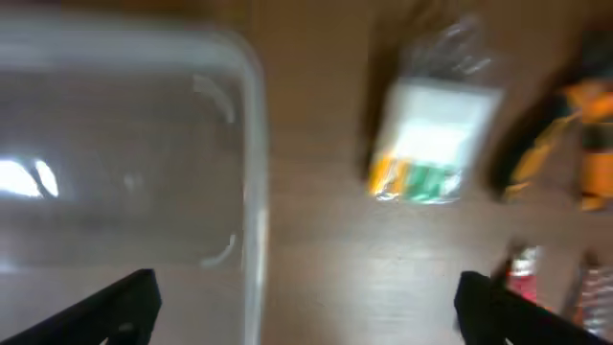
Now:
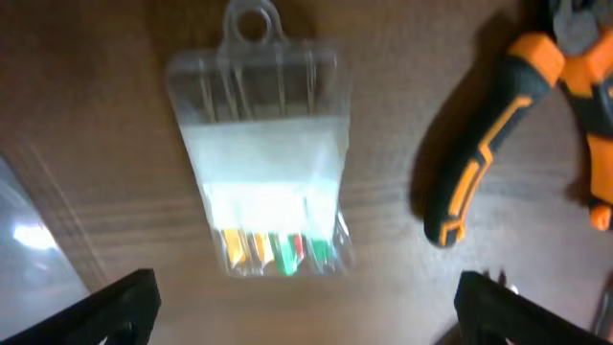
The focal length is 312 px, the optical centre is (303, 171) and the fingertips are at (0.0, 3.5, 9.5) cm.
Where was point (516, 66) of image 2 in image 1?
[560, 101]
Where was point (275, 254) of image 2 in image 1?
[417, 182]
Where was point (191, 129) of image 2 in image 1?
[414, 80]
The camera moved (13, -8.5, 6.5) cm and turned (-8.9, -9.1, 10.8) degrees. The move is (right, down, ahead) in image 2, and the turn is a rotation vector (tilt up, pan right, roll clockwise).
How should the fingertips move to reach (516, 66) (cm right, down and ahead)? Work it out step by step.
Same point in image 1: (560, 101)
Lens distortion: small
Corrected for the turn = (560, 101) rotated by (8.9, 9.1, -10.8) degrees = (651, -34)
Parallax in x = 651 - 516 = 135 px
Pixels from centre = 651 - 303 = 348 px
Depth = (focal length · move right - pixels from centre · move ahead) / parallax = (312 · 13 - 348 · 6.5) / 135 = (4056 - 2262) / 135 = 1794 / 135 = 13.3 cm
Right of the camera = (x - centre x) · depth / focal length = (516 - 303) · 13.3 / 312 = 9.1 cm
Down from the camera = (y - centre y) · depth / focal length = (66 - 171) · 13.3 / 312 = -4.5 cm
Offset = (right, down, depth) - fingertips = (9.1, -4.5, 13.3) - (0.0, 3.5, 9.5) = (9.1, -8.0, 3.8) cm
Between the fingers? no
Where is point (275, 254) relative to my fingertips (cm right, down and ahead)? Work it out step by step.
Same point in image 1: (417, 182)
Lens distortion: small
Corrected for the turn = (417, 182) rotated by (8.9, 9.1, -10.8) degrees = (474, 104)
Parallax in x = 474 - 275 = 199 px
Pixels from centre = 474 - 303 = 171 px
Depth = (focal length · move right - pixels from centre · move ahead) / parallax = (312 · 13 - 171 · 6.5) / 199 = (4056 - 1111.5) / 199 = 2944.5 / 199 = 14.8 cm
Right of the camera = (x - centre x) · depth / focal length = (275 - 303) · 14.8 / 312 = -1.3 cm
Down from the camera = (y - centre y) · depth / focal length = (254 - 171) · 14.8 / 312 = 3.9 cm
Offset = (right, down, depth) - fingertips = (-1.3, 3.9, 14.8) - (0.0, 3.5, 9.5) = (-1.3, 0.4, 5.3) cm
Between the fingers? no
